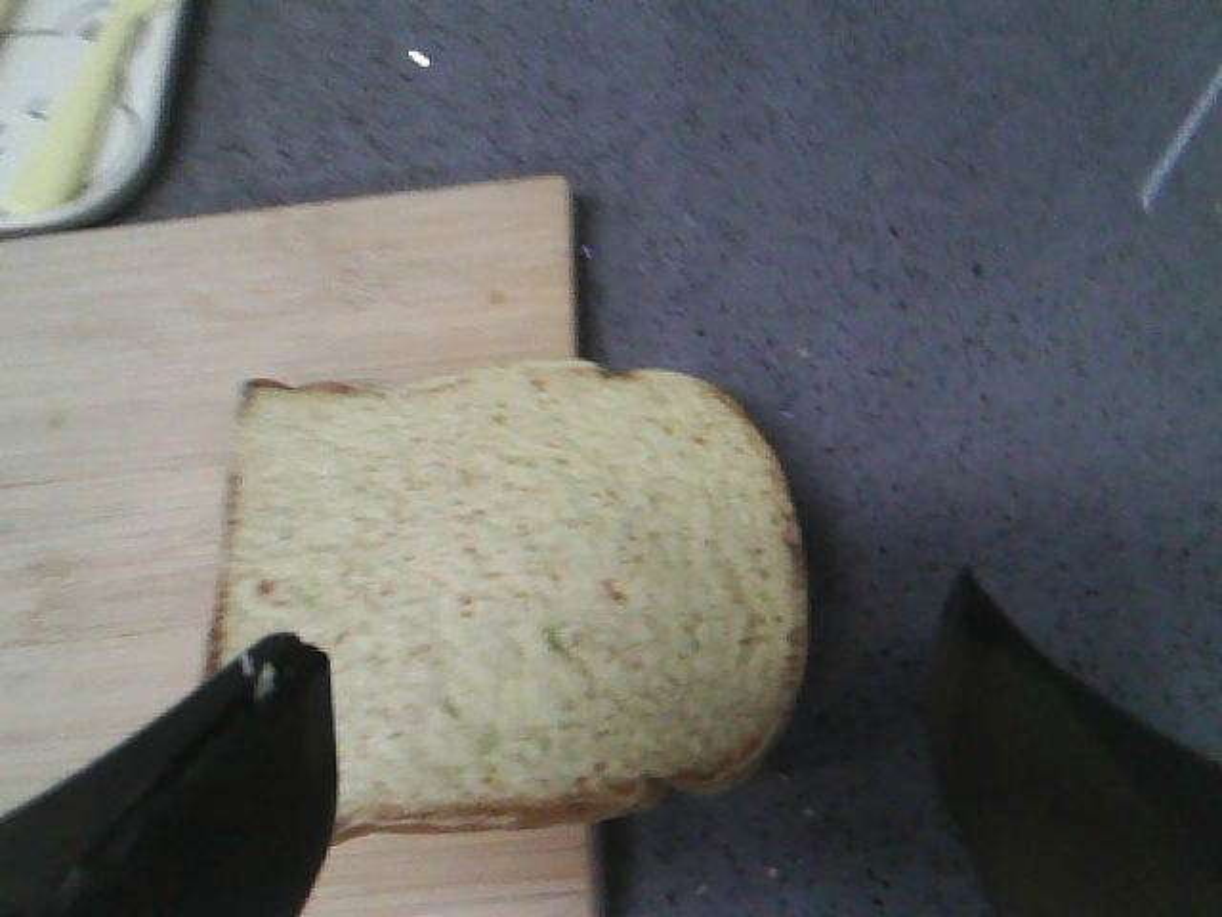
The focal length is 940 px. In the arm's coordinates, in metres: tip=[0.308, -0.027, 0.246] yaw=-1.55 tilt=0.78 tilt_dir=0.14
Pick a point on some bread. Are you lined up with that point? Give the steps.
Bread: at (537, 558)
Where the gripper would land if lowered straight down: (683, 766)
Gap right in the picture ≈ -0.034 m
Gap up in the picture ≈ 0.049 m
Picture right, in the arm's axes = (cos(yaw), sin(yaw)) = (cos(-1.55), sin(-1.55)) = (0.021, -1.000)
Picture up, in the arm's axes = (-sin(yaw), cos(yaw)) = (1.000, 0.021)
Move = gap right × picture right + gap up × picture up = -0.034 × (0.021, -1.000) + 0.049 × (1.000, 0.021) = (0.048, 0.035) m
New position = tip + move = (0.308, -0.027) + (0.048, 0.035) = (0.356, 0.008) m
Distance to move = √(0.048² + 0.035²) = 0.059 m
Lined up (within 0.02 m)? 0.059 ≥ 0.02, so no
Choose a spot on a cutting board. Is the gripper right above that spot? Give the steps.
Cutting board: at (134, 329)
Where the gripper would land if lowered straight down: (683, 766)
Gap right in the picture ≈ -0.159 m
Gap up in the picture ≈ 0.129 m
Picture right, in the arm's axes = (cos(yaw), sin(yaw)) = (cos(-1.55), sin(-1.55)) = (0.021, -1.000)
Picture up, in the arm's axes = (-sin(yaw), cos(yaw)) = (1.000, 0.021)
Move = gap right × picture right + gap up × picture up = -0.159 × (0.021, -1.000) + 0.129 × (1.000, 0.021) = (0.126, 0.162) m
New position = tip + move = (0.308, -0.027) + (0.126, 0.162) = (0.434, 0.135) m
Distance to move = √(0.126² + 0.162²) = 0.205 m
Lined up (within 0.02 m)? 0.205 ≥ 0.02, so no
